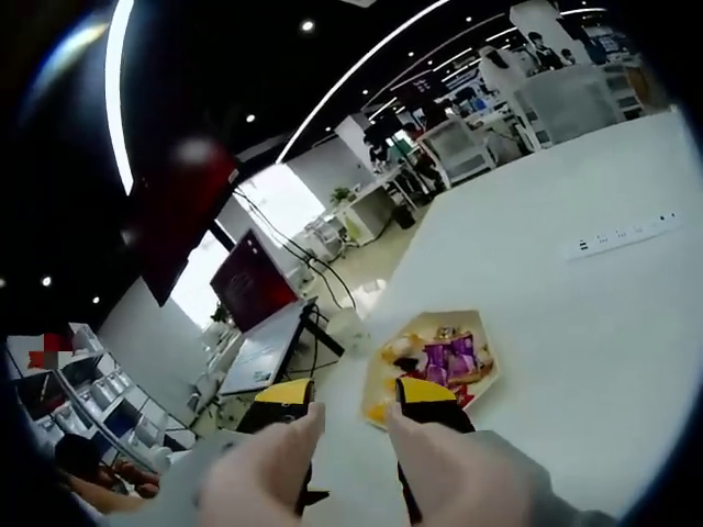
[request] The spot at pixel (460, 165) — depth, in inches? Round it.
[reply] Around 67 inches.
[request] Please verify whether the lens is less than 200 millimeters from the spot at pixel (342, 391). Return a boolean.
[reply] False
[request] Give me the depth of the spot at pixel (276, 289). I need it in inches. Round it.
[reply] Around 23 inches.
